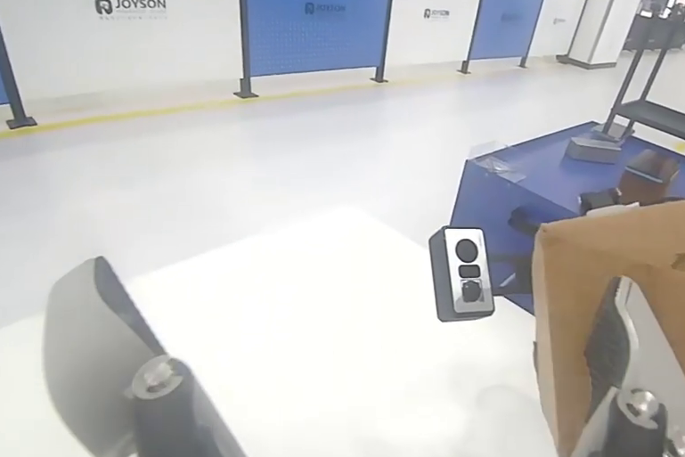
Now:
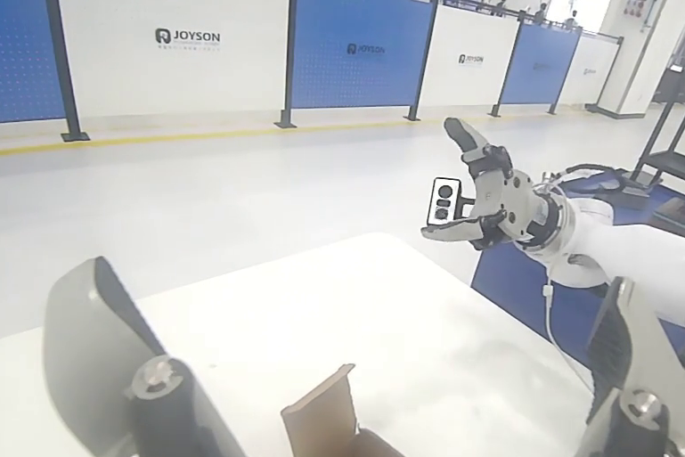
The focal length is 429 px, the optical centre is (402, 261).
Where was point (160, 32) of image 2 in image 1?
[101, 2]
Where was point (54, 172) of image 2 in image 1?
[3, 162]
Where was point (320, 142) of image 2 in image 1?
[282, 111]
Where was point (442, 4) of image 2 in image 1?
out of view
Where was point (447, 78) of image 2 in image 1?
[413, 35]
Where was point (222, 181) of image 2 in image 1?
[183, 159]
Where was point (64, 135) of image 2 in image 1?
[9, 122]
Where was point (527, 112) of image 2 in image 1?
[498, 67]
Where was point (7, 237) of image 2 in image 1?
out of view
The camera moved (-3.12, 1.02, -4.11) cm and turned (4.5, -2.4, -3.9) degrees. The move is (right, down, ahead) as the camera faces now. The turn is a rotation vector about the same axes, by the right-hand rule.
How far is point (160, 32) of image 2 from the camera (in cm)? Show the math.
In image 1: (101, 2)
Lens distortion: too large to triangulate
Depth ≈ 271.9 cm
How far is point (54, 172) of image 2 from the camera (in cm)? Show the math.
In image 1: (3, 162)
Lens distortion: too large to triangulate
Depth ≈ 233.2 cm
